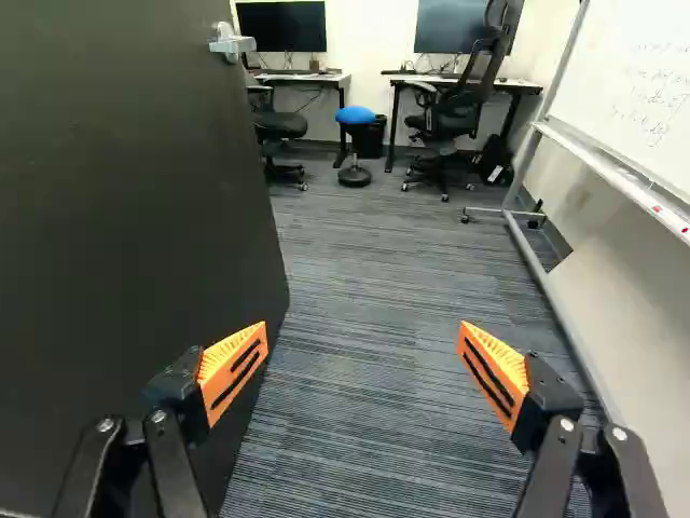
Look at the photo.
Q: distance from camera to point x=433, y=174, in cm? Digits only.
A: 242.6
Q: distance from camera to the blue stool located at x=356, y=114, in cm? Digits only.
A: 200.1
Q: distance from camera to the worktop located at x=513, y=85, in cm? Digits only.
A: 206.2
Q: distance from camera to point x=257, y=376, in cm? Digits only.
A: 93.7
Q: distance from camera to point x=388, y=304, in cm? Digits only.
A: 130.3
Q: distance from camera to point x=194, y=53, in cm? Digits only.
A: 49.4
